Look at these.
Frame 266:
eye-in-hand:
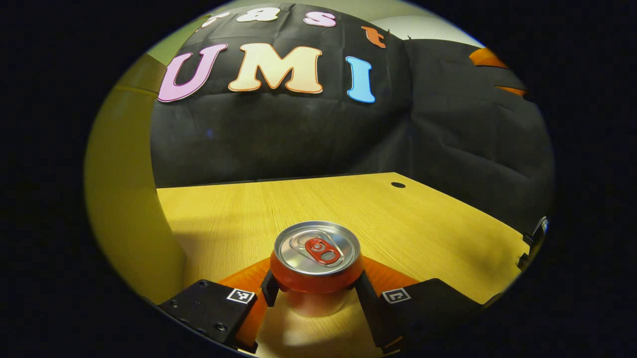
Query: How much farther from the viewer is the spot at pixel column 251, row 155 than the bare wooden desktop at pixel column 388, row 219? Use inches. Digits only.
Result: 8.1
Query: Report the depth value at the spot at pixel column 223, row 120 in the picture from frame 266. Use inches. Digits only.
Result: 16.4
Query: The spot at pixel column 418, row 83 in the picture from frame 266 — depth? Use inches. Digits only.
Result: 23.9
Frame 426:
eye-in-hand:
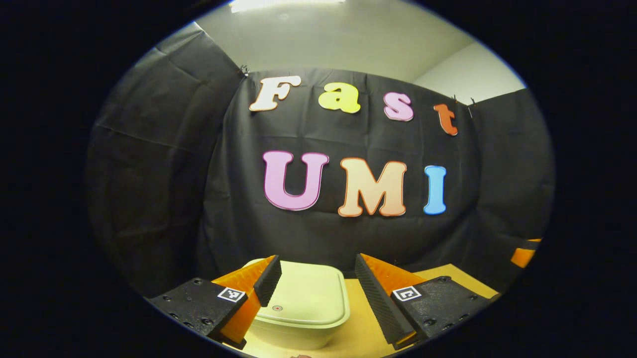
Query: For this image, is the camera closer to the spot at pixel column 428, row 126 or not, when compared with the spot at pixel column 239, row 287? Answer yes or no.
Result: no
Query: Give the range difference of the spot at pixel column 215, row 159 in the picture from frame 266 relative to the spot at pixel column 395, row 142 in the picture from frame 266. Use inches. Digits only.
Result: -10.7
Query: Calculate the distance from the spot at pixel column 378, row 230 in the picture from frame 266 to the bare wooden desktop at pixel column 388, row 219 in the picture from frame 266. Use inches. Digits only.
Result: 2.2
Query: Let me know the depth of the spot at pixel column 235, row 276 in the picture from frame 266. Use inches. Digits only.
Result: 3.3
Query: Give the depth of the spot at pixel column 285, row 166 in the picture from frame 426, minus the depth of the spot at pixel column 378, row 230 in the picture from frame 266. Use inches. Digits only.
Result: 17.3
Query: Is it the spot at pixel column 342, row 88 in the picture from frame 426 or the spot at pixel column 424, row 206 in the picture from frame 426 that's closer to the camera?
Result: spot at pixel column 424, row 206 in the picture from frame 426
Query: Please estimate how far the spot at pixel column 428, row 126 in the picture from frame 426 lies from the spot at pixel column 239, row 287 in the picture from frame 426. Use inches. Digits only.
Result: 39.6
